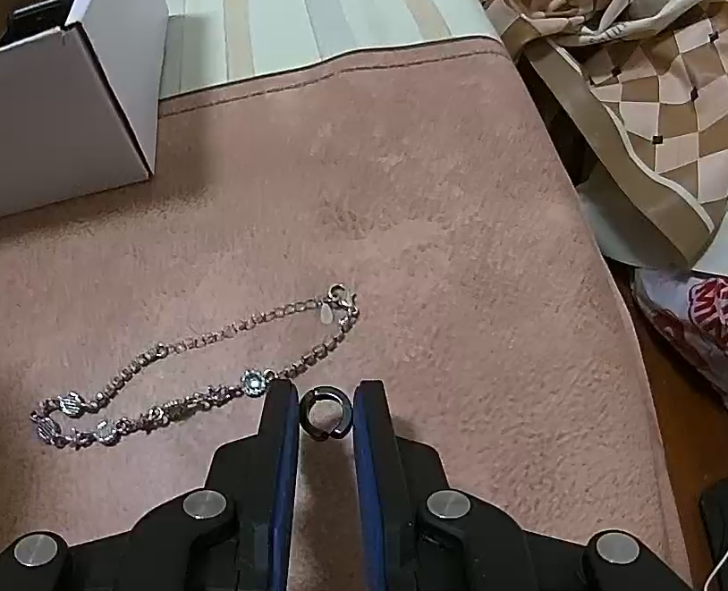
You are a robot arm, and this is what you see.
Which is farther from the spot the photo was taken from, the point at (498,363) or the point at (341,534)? The point at (498,363)
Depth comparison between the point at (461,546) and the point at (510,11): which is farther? The point at (510,11)
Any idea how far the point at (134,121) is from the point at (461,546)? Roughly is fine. Around 165 mm
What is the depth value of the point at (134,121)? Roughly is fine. Around 170 mm
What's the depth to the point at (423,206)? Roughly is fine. Around 175 mm
